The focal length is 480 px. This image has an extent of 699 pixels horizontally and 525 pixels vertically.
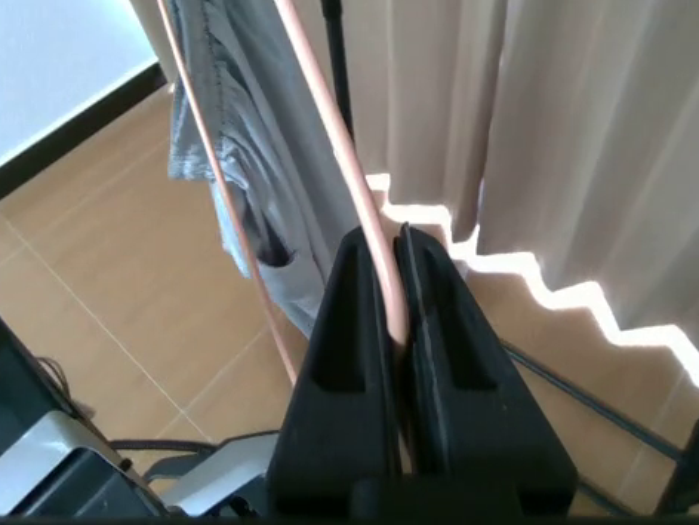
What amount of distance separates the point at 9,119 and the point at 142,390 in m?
1.154

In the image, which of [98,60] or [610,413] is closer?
[610,413]

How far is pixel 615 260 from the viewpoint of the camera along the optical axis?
39.82 inches

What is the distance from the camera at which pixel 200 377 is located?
1158 mm

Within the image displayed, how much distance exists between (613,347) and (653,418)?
155mm

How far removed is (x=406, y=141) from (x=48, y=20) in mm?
1292

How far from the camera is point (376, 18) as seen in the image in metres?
0.916

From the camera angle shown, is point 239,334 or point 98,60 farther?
point 98,60

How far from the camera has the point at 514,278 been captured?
1133 mm

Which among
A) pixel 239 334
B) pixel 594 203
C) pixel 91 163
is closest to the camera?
pixel 594 203

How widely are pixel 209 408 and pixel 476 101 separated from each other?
0.881 m

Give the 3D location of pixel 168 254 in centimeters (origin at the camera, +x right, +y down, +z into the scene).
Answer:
(-51.1, -2.2, 135.0)

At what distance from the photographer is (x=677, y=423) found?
0.921 m

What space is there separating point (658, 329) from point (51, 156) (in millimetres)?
1872

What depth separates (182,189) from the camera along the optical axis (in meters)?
1.452

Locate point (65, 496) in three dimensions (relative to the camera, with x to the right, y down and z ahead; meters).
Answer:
(-0.242, 0.199, 0.405)

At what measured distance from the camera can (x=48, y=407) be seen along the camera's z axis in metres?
0.450

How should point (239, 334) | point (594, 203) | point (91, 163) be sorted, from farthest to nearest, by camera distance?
point (91, 163) → point (239, 334) → point (594, 203)

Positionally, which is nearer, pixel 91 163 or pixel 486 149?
pixel 486 149

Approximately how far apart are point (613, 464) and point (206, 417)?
0.862 m

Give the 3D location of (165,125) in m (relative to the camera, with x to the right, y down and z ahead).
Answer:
(-0.618, -0.458, 1.602)

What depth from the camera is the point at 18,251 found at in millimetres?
1443

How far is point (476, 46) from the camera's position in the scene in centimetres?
80.3
